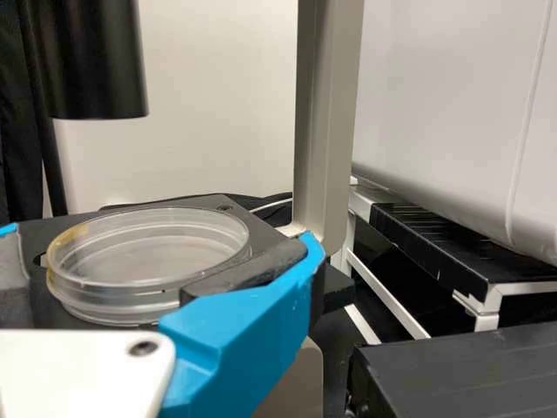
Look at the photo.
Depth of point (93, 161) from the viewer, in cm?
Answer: roughly 109.2 cm
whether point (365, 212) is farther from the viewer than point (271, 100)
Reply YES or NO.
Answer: NO
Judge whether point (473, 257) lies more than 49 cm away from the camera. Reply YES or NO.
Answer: NO
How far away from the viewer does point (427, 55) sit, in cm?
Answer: roughly 33.0 cm
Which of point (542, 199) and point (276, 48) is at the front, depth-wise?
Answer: point (542, 199)
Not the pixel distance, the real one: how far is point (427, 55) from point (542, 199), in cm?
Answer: roughly 16.0 cm
